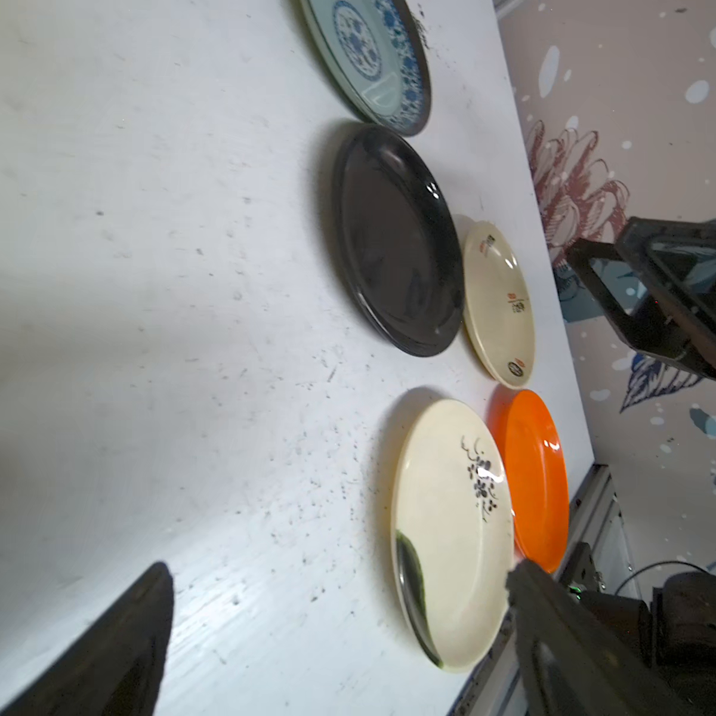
### How big is the sideways gap from the hand to the cream floral plate at <451, 548>, and which way in cm? Just the number. Use signs: + is left.
-7.7

### Identify whether the black plate at <400, 255> is left or right of the gripper in the image.
right

### Quick one: is the orange plate at <523, 434> leftward of the tool tip? Write 1 for yes and 0 for no.
0

### Please estimate how far the orange plate at <523, 434> lies ahead of the gripper tips along its pointing axis. I need it in cm. Just the number.
25.0

### Let me know the depth of the cream floral plate at <451, 548>. I need it in cm. Just the number.
27.6

### fingertips to the black plate at <400, 255>, forward component along the gripper's pointing direction only in cm? Just the number.
22.2

### Up or down in my own frame, to aim at the black plate at <400, 255>?
up

